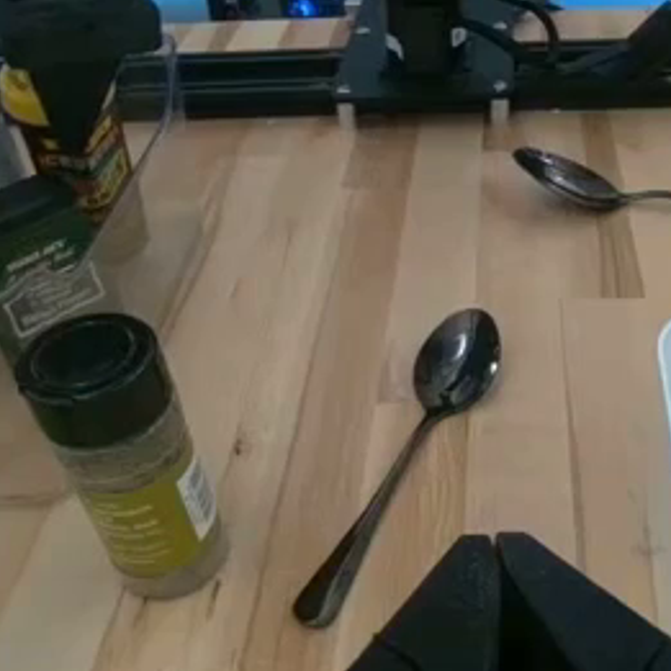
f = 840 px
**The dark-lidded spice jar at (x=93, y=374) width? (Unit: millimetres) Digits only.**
39

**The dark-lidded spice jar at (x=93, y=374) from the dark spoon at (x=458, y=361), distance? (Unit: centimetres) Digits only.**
17.1

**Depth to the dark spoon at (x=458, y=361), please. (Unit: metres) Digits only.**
0.378

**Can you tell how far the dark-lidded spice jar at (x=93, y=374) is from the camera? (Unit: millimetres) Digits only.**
253

